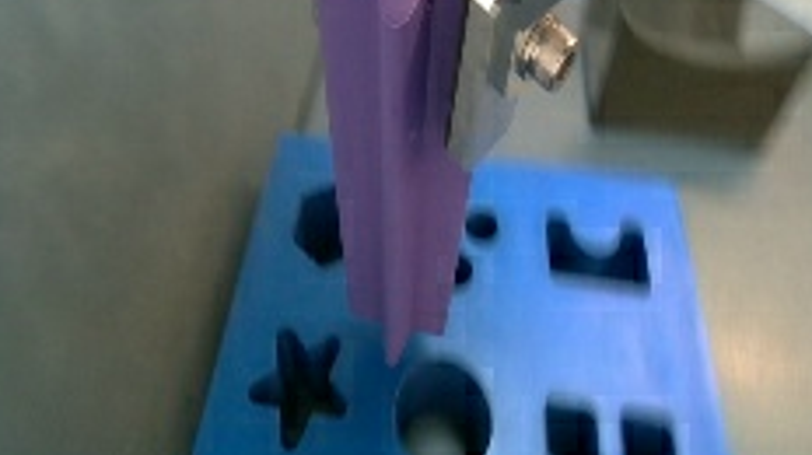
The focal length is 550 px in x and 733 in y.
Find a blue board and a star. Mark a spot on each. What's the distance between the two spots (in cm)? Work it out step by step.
Blue board: at (572, 379), depth ~ 25.0 cm
Star: at (302, 386), depth ~ 27.2 cm
Offset across the image ~ 12.6 cm
Depth offset = 27.2 - 25.0 = 2.2 cm
Straight-line distance = sqrt(offset across the image**2 + depth offset**2) = sqrt(12.6**2 + 2.2**2) = 12.8 cm
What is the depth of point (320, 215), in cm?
32.2
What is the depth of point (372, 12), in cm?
12.4
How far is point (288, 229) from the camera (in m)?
0.296
